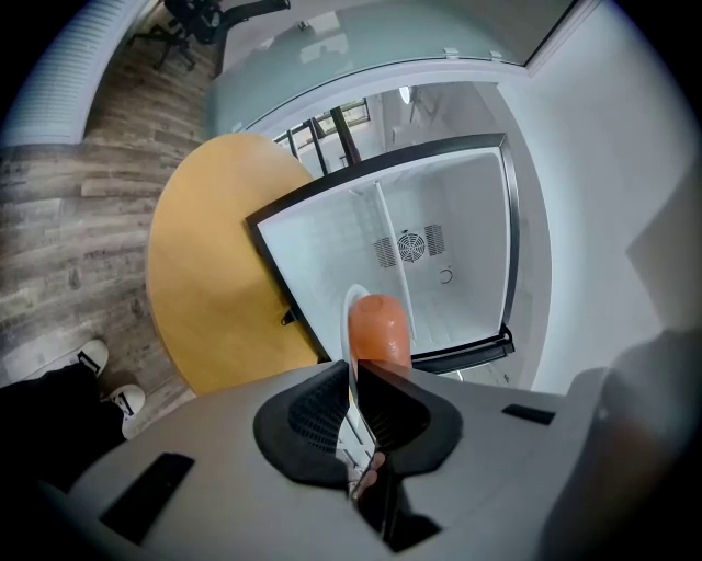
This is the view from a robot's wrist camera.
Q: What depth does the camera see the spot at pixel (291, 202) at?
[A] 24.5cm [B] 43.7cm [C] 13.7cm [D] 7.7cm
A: A
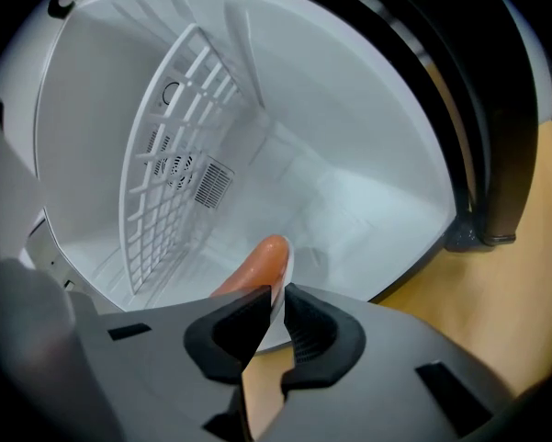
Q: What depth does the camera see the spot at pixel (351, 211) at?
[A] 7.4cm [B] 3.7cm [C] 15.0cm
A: C
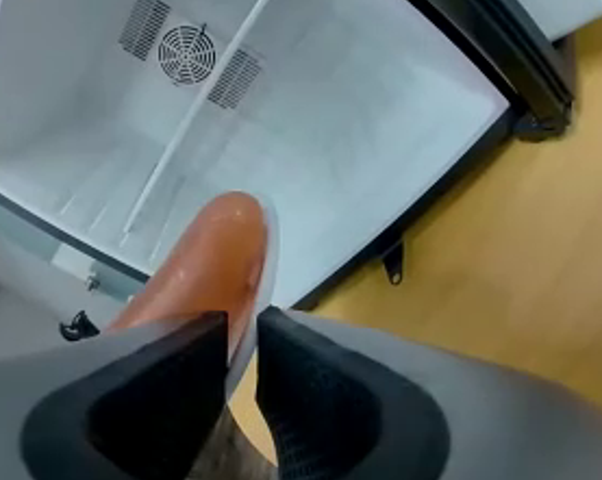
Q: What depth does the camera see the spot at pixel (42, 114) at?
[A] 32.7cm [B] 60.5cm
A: A
